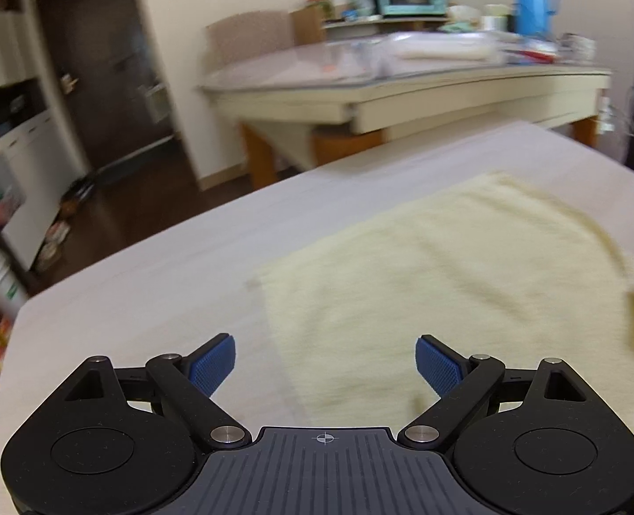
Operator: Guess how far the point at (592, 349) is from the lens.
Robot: Its depth is about 0.149 meters.
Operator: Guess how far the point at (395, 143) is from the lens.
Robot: Its depth is about 0.413 meters.
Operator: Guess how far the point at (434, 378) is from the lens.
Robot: Its depth is about 0.115 meters.
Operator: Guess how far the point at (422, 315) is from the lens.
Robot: Its depth is about 0.203 meters.
